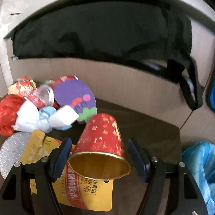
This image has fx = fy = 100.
camera depth of the yellow packet located at [87, 195]	9.4 centimetres
Euclidean the yellow packet located at [87, 195]–the red paper cup located at [102, 135]	8.7 centimetres
point [19, 66] observed depth	35.1 centimetres
depth reading for the red paper cup located at [102, 135]	10.9 centimetres
distance from camera to point [166, 68]	17.6 centimetres
